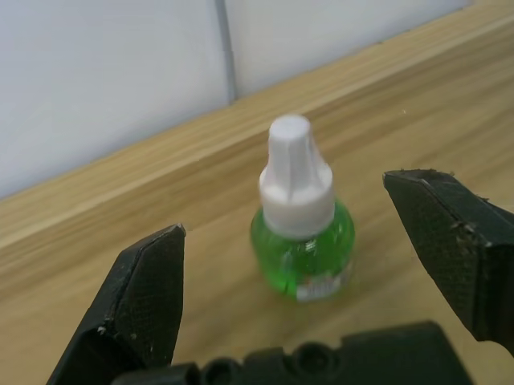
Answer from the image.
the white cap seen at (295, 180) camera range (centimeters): 9.6
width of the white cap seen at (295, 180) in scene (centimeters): 2.3
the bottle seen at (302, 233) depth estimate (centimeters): 10.7
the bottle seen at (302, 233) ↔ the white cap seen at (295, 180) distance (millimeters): 21
